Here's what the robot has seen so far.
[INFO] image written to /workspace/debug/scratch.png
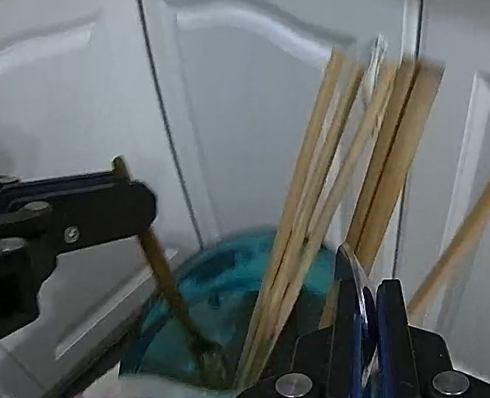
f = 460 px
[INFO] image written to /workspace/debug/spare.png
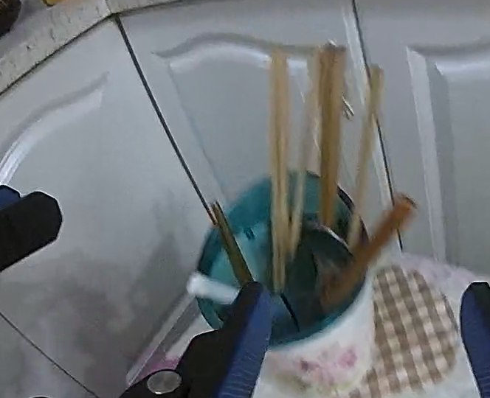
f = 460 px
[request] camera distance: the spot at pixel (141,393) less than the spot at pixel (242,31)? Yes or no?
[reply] Yes.
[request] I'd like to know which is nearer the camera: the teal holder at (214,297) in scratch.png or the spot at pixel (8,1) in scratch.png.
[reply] The nearer one is the teal holder at (214,297) in scratch.png.
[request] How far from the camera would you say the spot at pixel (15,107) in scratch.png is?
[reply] Roughly 571 mm from the viewpoint.
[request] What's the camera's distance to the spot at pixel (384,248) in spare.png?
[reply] The camera is 210 mm from the spot at pixel (384,248) in spare.png.
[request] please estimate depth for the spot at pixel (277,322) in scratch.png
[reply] Estimated at 218 mm.
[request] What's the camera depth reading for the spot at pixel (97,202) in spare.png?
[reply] Looks like 790 mm.
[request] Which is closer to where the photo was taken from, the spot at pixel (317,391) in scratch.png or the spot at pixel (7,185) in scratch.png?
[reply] Closer: the spot at pixel (317,391) in scratch.png
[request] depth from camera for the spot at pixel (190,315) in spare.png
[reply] Roughly 1010 mm from the viewpoint.
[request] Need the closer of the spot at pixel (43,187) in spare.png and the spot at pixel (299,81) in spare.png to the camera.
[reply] That's the spot at pixel (299,81) in spare.png.
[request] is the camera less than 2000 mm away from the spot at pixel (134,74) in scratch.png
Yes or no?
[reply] Yes.
